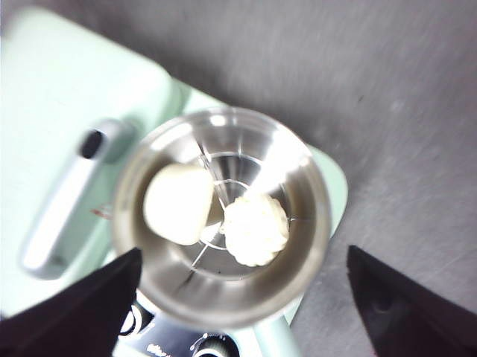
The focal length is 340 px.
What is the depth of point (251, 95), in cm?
38.6
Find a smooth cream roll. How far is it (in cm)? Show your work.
Position in the image: (178, 204)
Edge pixels: (167, 238), (187, 164)
Apparent span = √((187 − 167)² + (238 − 164)²) = 77 px
True span ≈ 6.1 cm
Depth = focal length × true span / apparent span = 340 × 6.1 / 77 = 26.9 cm
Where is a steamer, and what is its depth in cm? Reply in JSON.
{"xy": [223, 219], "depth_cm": 28.0}
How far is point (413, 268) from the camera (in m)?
0.361
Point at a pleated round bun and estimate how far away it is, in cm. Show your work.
Position in the image: (256, 230)
Edge pixels: (250, 196), (262, 266)
Apparent span = √((262 − 250)² + (266 − 196)²) = 71 px
True span ≈ 5.3 cm
Depth = focal length × true span / apparent span = 340 × 5.3 / 71 = 25.4 cm
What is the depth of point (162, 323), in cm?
31.1
